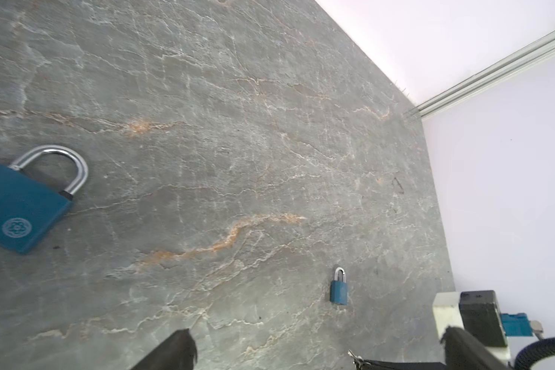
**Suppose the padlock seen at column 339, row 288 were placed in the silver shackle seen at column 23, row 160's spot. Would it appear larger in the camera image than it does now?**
yes

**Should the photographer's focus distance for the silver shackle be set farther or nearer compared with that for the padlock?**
nearer

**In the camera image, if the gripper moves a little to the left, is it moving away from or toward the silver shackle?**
toward

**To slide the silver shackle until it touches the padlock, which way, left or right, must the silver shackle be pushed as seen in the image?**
right

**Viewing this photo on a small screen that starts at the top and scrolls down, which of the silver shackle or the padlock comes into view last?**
the padlock

